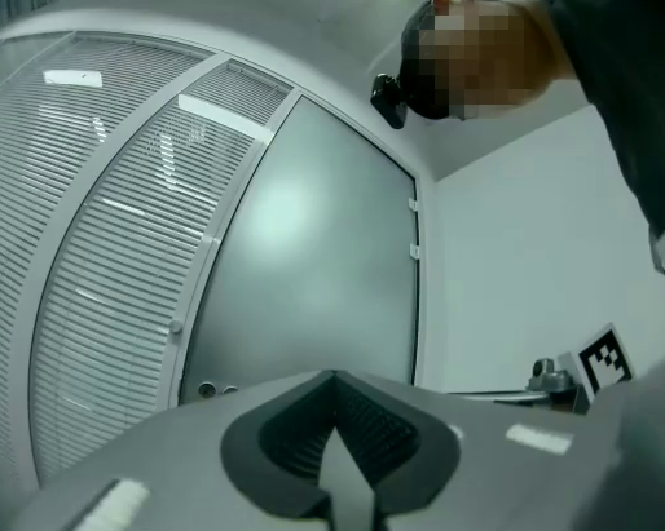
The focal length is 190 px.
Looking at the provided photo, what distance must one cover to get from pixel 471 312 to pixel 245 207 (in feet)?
3.150

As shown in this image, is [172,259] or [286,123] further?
[286,123]

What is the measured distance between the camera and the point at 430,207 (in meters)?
1.033

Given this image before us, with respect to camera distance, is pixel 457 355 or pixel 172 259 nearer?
pixel 172 259

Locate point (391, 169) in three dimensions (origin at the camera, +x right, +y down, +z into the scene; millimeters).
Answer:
(306, -509, 956)

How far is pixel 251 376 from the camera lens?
0.415m

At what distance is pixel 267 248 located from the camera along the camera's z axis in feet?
1.709

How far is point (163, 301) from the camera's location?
0.357 meters

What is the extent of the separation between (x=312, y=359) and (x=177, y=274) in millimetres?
407

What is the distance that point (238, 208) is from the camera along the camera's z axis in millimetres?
504

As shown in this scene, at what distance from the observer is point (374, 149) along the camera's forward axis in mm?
924

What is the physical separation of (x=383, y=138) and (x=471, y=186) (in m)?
0.568

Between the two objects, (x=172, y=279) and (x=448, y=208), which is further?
(x=448, y=208)

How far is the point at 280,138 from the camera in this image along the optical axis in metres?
0.633

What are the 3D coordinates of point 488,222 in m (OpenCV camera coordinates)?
(0.762, -0.221, 0.799)

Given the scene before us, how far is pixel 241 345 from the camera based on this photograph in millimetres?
425

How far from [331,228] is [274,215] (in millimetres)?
193

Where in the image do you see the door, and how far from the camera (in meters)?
[311, 273], 0.572 meters
